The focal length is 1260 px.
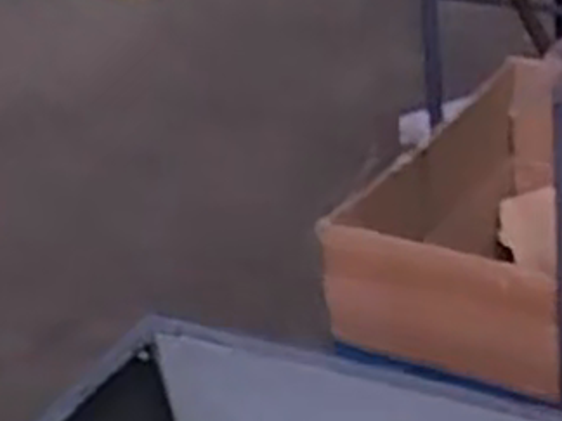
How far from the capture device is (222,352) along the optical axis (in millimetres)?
1242

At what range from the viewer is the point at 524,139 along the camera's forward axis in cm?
205.1

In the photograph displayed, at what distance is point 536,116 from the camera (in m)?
2.018

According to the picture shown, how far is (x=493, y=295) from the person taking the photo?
1.515 meters

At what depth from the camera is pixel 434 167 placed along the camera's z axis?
1.936m

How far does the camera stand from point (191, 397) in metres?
1.305

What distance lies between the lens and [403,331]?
1663mm

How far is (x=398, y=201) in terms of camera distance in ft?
6.211

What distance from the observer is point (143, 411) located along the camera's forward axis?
1.322 meters

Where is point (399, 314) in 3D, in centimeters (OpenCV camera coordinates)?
(15.7, 13.8, 165.7)
